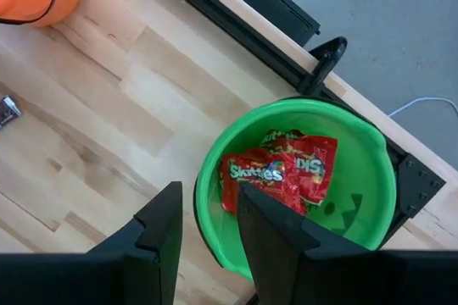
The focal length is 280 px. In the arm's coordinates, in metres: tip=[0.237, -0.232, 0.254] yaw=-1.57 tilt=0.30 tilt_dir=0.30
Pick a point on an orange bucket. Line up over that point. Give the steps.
Orange bucket: at (9, 16)
Where the gripper would land: (216, 161)
Error right in the picture ≈ -0.192 m
Error up in the picture ≈ 0.132 m
Picture right, in the arm's axes = (cos(yaw), sin(yaw)) = (cos(-1.57), sin(-1.57)) = (0.001, -1.000)
Picture up, in the arm's axes = (-sin(yaw), cos(yaw)) = (1.000, 0.001)
Move = error right × picture right + error up × picture up = -0.192 × (0.001, -1.000) + 0.132 × (1.000, 0.001) = (0.132, 0.192) m
Target = tip + move = (0.237, -0.232) + (0.132, 0.192) = (0.369, -0.040) m
Length of the move = √(0.132² + 0.192²) = 0.233 m
Lined up to begin with (within 0.02 m)? 0.233 ≥ 0.02, so no
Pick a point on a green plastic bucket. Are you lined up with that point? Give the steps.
Green plastic bucket: at (354, 214)
Where the gripper would land: (216, 161)
Error right in the picture ≈ 0.135 m
Error up in the picture ≈ -0.054 m
Picture right, in the arm's axes = (cos(yaw), sin(yaw)) = (cos(-1.57), sin(-1.57)) = (0.001, -1.000)
Picture up, in the arm's axes = (-sin(yaw), cos(yaw)) = (1.000, 0.001)
Move = error right × picture right + error up × picture up = 0.135 × (0.001, -1.000) + (-0.054) × (1.000, 0.001) = (-0.054, -0.135) m
Target = tip + move = (0.237, -0.232) + (-0.054, -0.135) = (0.183, -0.367) m
Length of the move = √((-0.054)² + (-0.135)²) = 0.145 m
Lined up (within 0.02 m)? 0.145 ≥ 0.02, so no
